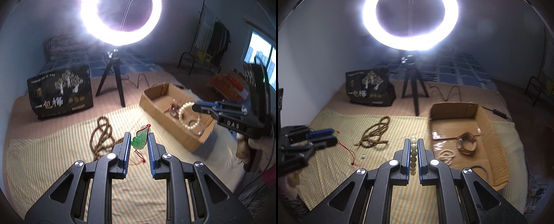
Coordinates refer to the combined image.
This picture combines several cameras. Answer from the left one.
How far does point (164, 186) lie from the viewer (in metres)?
0.203

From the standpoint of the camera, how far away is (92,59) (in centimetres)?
74.5

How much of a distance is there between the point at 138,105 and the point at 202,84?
1.648 meters

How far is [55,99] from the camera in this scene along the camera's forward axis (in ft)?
0.862

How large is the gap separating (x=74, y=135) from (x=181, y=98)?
42.0 cm

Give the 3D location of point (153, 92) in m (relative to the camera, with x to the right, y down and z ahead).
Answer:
(0.060, -0.062, 0.414)

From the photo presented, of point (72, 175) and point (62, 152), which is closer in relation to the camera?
point (72, 175)

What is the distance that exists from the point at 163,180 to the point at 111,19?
440mm

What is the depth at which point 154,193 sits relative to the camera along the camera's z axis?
0.188 metres

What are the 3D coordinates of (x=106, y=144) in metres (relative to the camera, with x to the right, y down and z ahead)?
(-0.084, 0.097, 0.265)

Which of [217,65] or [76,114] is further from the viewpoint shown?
[217,65]

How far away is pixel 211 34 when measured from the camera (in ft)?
4.494

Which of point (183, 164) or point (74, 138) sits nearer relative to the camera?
point (183, 164)

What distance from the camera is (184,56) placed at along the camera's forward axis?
1.774m

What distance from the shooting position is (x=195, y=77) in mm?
1725

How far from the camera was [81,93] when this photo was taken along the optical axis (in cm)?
30.5

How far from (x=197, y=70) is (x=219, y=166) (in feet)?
8.165
